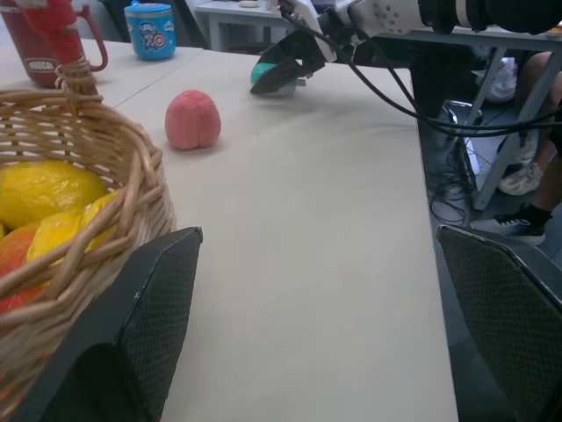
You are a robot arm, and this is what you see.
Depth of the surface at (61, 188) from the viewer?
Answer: About 21.2 centimetres.
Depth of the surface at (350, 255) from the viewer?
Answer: About 25.0 centimetres.
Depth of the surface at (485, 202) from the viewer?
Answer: About 131.1 centimetres.
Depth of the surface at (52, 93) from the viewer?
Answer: About 21.2 centimetres.
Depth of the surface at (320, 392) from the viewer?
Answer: About 17.1 centimetres.
